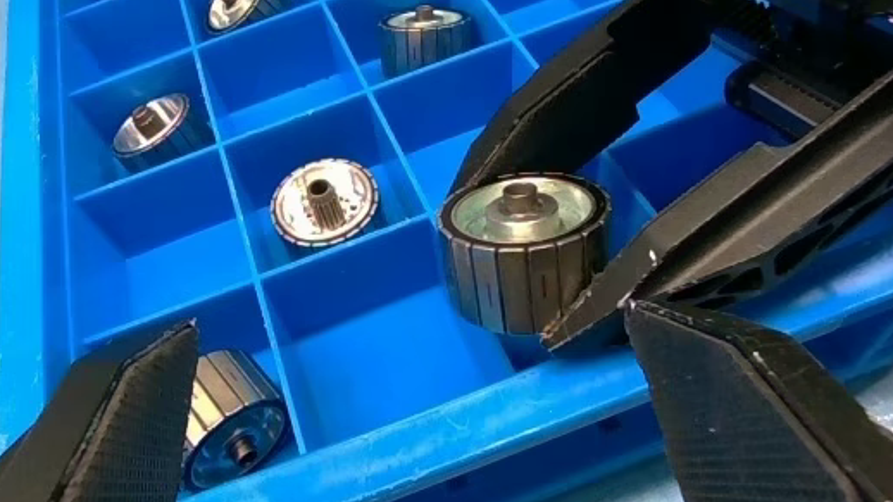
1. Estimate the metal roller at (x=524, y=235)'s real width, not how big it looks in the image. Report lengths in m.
0.03 meters
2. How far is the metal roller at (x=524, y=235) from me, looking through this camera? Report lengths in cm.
14 centimeters
